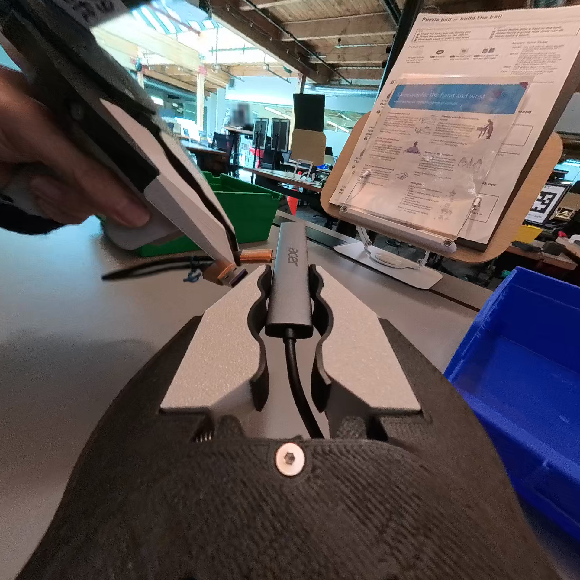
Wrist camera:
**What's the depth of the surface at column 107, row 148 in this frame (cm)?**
Around 11.4 cm.

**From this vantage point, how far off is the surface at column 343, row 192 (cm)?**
49.7 cm.

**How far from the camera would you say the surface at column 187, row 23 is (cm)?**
Around 486.2 cm.

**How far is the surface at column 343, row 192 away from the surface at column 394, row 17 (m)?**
It's about 5.333 m.

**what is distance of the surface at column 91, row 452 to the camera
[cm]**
Maybe 5.4 cm.

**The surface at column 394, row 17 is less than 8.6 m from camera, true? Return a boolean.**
True

